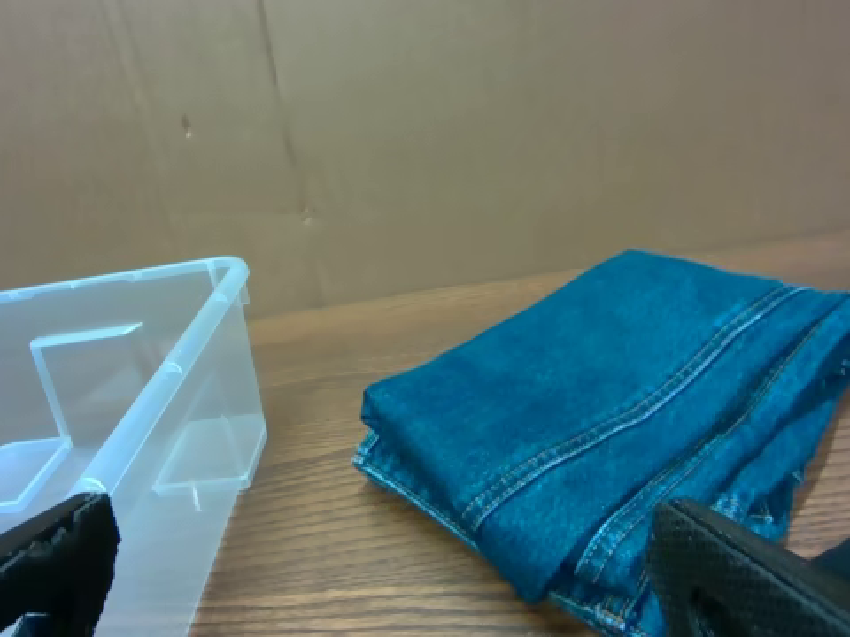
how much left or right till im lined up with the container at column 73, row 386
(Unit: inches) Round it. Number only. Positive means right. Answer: -9
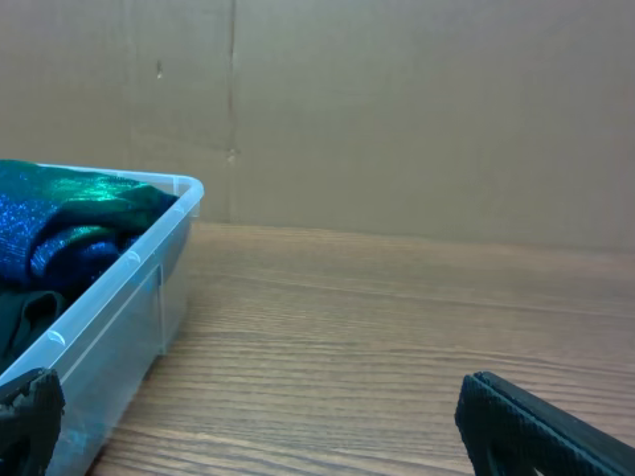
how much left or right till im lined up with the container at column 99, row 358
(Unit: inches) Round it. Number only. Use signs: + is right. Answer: -4
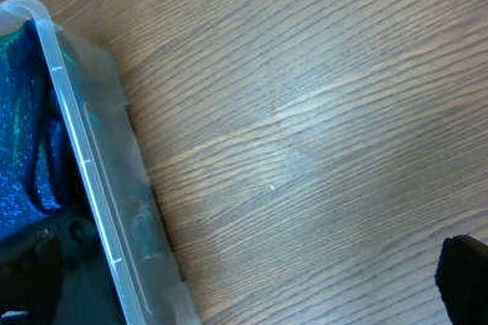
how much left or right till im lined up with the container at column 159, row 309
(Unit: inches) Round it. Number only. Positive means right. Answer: -3
